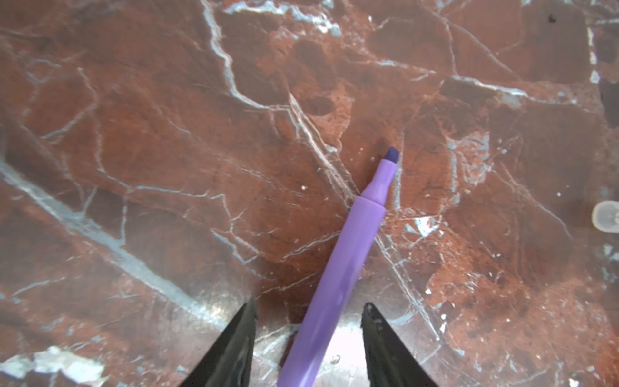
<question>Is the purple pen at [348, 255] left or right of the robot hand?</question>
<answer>right</answer>
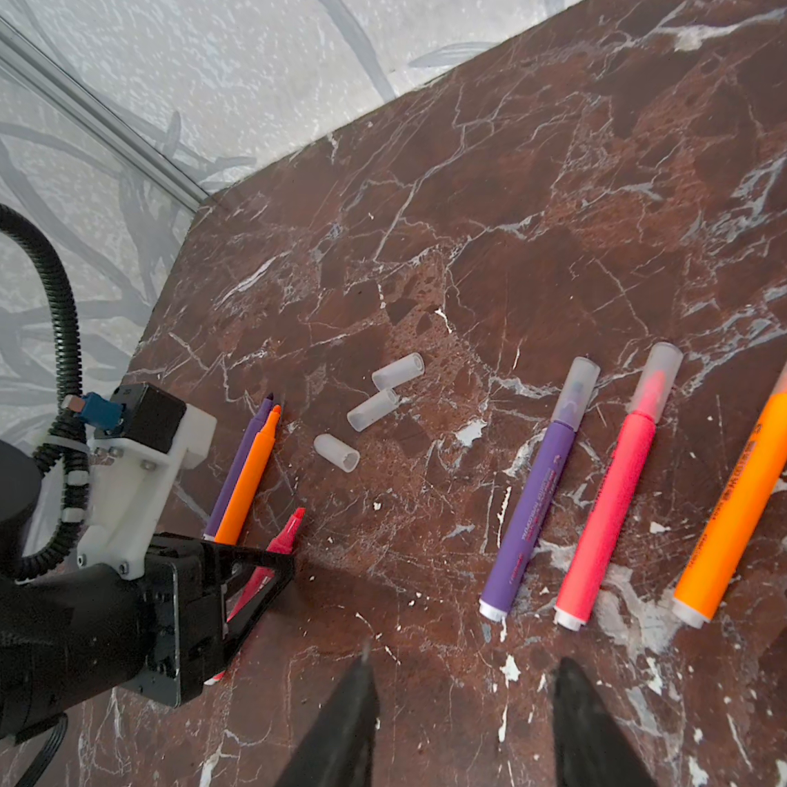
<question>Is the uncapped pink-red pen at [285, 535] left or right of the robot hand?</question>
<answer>left</answer>
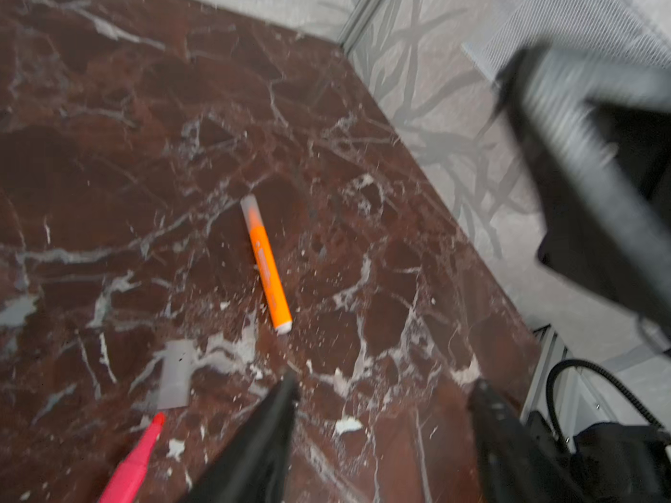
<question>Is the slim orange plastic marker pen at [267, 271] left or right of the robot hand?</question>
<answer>left</answer>
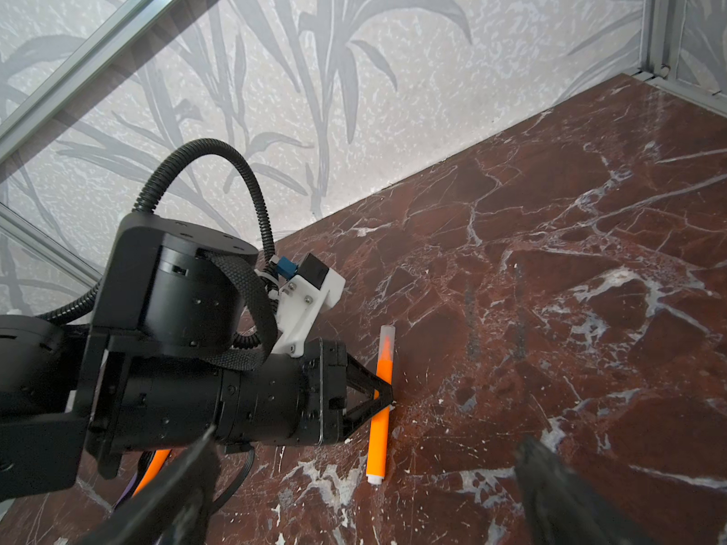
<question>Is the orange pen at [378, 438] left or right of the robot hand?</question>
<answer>right</answer>
